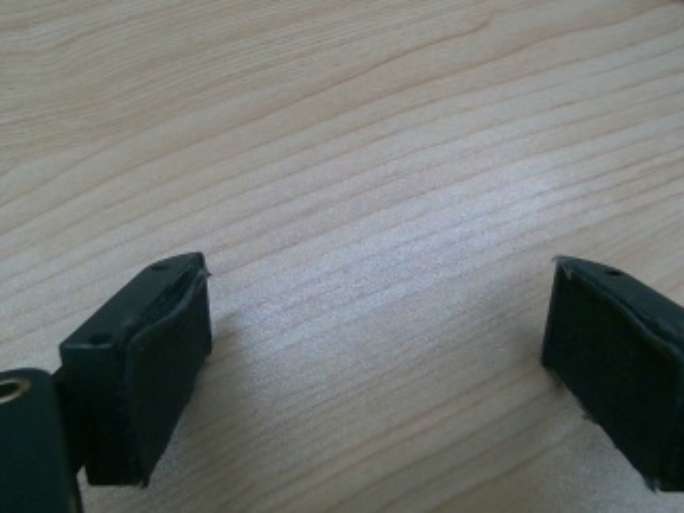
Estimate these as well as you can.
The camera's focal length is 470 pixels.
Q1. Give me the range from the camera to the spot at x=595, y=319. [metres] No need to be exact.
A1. 0.08 m

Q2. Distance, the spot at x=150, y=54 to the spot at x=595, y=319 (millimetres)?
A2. 147 mm

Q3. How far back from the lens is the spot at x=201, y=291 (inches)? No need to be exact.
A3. 3 in

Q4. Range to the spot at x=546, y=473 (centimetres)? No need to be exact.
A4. 10 cm

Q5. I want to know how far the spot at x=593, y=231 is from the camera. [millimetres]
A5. 126 mm

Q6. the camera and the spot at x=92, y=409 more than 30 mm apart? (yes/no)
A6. Yes

